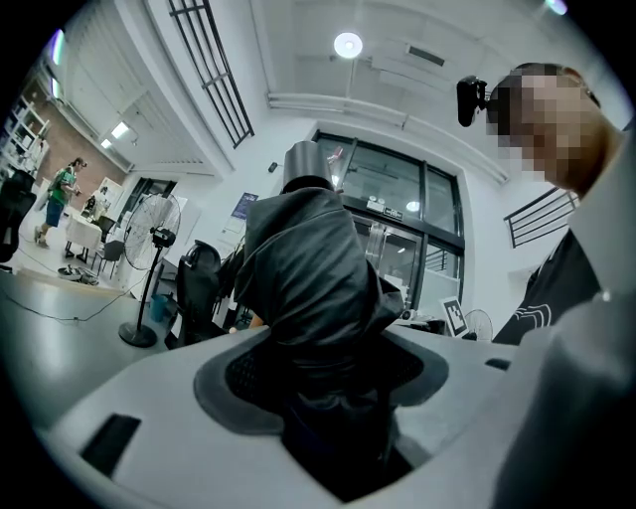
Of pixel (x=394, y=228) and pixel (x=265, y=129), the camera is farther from pixel (x=265, y=129).
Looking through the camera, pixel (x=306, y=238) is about 9 cm away.
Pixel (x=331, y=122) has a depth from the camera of 264 cm.
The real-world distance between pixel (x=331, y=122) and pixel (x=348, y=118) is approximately 39 cm.
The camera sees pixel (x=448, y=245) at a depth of 217 cm.
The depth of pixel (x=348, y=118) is 261 cm.
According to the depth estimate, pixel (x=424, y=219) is 225 cm from the camera.
